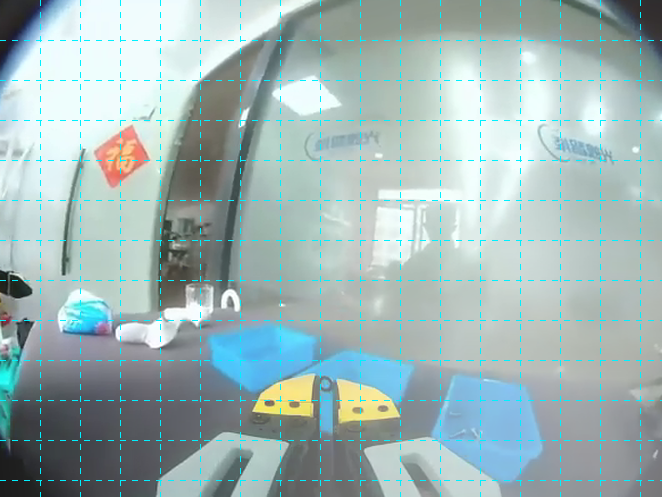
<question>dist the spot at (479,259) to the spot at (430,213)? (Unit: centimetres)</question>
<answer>14.8 centimetres</answer>
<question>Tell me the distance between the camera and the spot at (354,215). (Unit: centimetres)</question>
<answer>59.9 centimetres</answer>
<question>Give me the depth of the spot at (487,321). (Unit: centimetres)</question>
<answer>41.3 centimetres</answer>
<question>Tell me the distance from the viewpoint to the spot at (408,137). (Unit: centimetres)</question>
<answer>53.9 centimetres</answer>
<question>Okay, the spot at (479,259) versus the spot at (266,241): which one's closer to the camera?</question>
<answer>The spot at (479,259)</answer>
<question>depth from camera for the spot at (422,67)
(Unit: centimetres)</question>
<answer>52.0 centimetres</answer>
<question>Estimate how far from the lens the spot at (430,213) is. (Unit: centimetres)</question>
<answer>50.2 centimetres</answer>
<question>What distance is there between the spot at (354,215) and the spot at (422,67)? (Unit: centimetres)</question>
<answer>50.4 centimetres</answer>
